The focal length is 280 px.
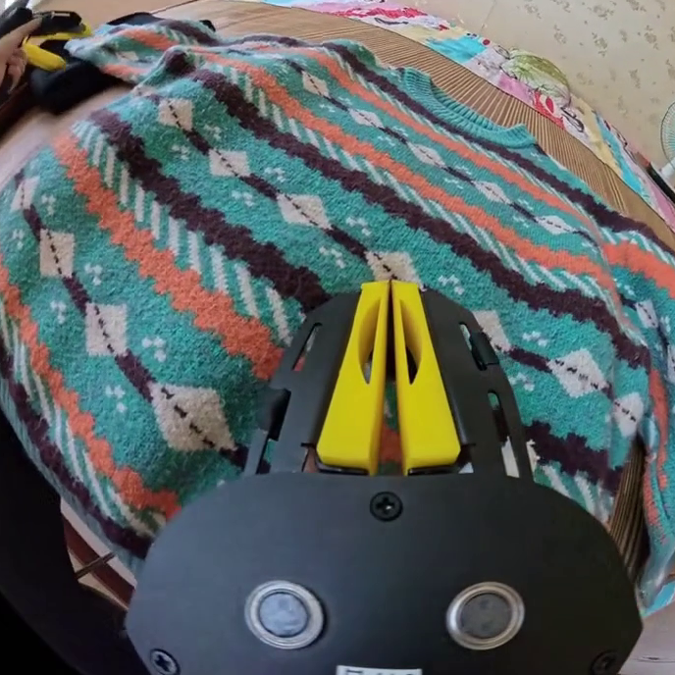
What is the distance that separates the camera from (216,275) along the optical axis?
15.4 centimetres

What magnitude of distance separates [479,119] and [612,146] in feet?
2.827

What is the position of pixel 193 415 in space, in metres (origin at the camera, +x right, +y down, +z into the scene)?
(-0.070, 0.039, 0.125)

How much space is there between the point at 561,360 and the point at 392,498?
176 mm

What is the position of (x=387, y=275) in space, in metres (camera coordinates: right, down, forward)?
(0.033, -0.041, 0.179)

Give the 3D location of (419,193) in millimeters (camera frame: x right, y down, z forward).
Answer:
(67, -122, 206)

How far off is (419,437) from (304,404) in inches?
1.25

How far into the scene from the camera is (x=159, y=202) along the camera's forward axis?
169 millimetres

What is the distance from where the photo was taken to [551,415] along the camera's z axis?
142 millimetres

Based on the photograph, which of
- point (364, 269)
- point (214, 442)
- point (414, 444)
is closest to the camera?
point (414, 444)

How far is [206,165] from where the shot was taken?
185 millimetres

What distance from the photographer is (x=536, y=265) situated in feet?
0.611

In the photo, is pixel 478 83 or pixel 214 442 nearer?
pixel 214 442

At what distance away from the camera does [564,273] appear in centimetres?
17.4

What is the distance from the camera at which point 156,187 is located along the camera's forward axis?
0.559 feet

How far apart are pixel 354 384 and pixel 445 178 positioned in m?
0.237

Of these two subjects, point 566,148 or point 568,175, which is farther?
point 566,148

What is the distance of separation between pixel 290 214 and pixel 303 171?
0.049 m

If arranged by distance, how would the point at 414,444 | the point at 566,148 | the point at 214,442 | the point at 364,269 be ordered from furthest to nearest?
the point at 566,148, the point at 364,269, the point at 214,442, the point at 414,444

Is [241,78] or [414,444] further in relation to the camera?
[241,78]

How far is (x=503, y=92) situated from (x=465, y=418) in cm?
79.3

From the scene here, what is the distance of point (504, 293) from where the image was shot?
0.592 ft

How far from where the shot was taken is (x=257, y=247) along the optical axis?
0.165 meters
